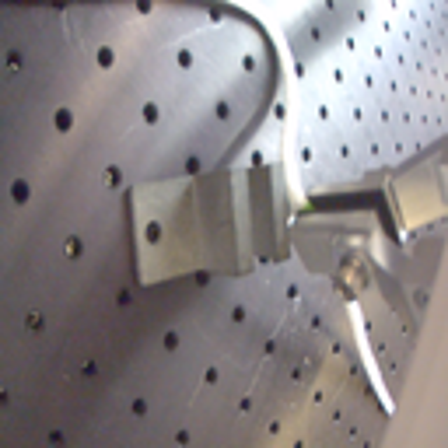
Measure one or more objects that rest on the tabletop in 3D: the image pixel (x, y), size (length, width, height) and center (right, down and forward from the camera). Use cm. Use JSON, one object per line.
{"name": "metal bracket", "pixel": [218, 222], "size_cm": [5.3, 2.8, 2.9], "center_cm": [-0.5, 0.0, 13.8]}

